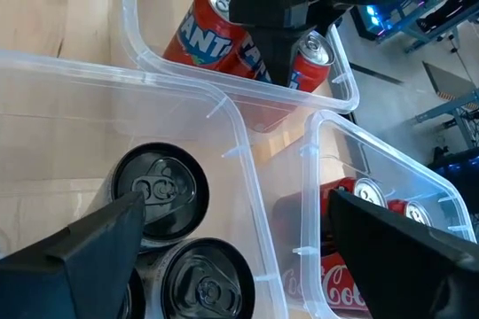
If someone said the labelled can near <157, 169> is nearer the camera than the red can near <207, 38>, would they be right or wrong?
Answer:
right
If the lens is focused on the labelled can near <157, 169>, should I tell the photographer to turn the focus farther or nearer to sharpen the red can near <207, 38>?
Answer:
farther
